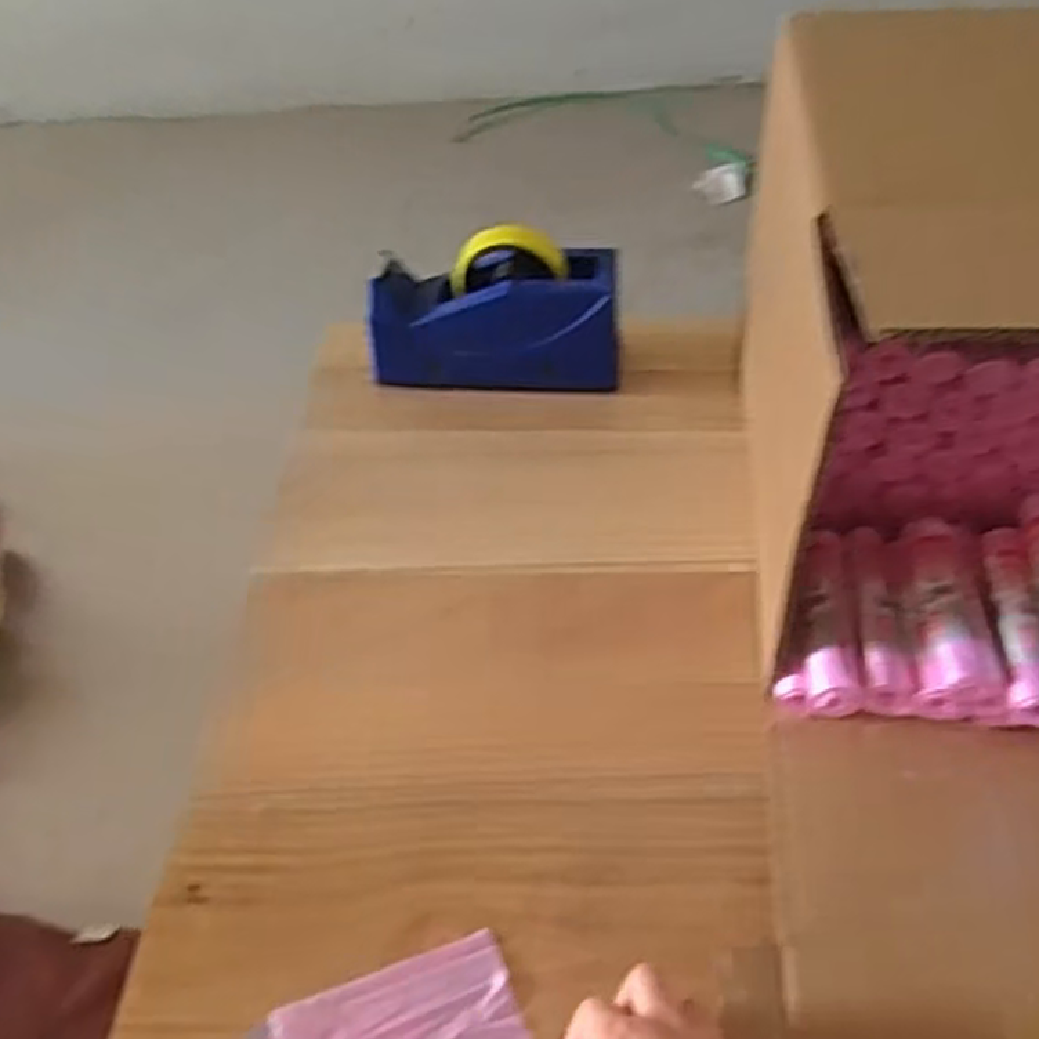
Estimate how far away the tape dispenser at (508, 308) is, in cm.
83.9
